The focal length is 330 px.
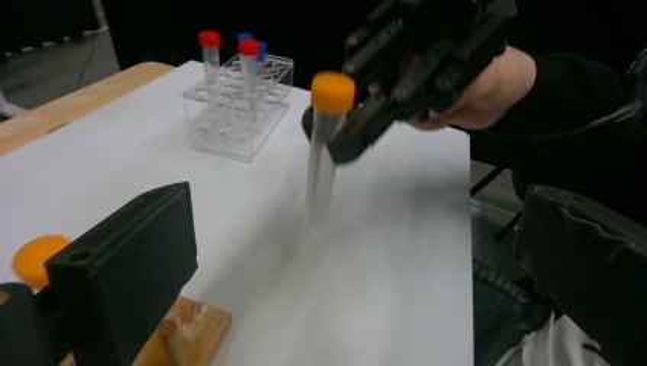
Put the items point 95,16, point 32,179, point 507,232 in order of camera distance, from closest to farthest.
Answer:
point 32,179, point 507,232, point 95,16

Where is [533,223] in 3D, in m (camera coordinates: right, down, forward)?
(0.052, 0.010, 0.081)

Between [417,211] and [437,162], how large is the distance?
0.362 feet

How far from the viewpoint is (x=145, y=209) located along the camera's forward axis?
0.231ft

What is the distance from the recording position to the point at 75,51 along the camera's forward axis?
2.012 meters

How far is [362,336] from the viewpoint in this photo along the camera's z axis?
0.255 meters

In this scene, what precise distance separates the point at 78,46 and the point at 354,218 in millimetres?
2497

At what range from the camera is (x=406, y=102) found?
17.2 centimetres

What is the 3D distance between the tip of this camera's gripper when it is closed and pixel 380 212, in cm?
25.4

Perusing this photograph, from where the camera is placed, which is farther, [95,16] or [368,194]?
[95,16]

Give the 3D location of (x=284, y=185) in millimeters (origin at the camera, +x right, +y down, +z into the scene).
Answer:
(-44, 2, 376)

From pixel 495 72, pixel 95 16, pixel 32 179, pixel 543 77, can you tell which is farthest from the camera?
pixel 95 16

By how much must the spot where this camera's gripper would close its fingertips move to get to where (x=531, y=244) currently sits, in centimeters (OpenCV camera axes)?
(4.3, 0.8, -3.1)

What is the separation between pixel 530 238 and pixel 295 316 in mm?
213

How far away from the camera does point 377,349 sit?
0.814ft

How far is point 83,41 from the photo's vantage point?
2.126 metres

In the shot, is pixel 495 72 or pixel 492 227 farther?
pixel 492 227

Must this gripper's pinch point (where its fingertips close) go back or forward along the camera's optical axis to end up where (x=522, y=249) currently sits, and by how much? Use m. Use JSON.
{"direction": "back", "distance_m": 0.028}

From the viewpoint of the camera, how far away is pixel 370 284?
0.291m

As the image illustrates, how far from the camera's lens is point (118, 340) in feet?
0.197

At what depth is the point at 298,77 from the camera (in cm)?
104.9

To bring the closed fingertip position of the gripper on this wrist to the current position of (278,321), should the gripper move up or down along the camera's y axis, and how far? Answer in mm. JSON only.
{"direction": "down", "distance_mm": 99}

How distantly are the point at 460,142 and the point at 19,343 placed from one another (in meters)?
0.522

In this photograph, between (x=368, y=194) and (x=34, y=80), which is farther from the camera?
(x=34, y=80)

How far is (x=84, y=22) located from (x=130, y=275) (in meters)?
2.776

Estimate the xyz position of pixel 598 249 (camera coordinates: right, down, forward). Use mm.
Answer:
(55, 13, 65)

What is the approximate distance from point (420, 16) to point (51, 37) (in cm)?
257.7
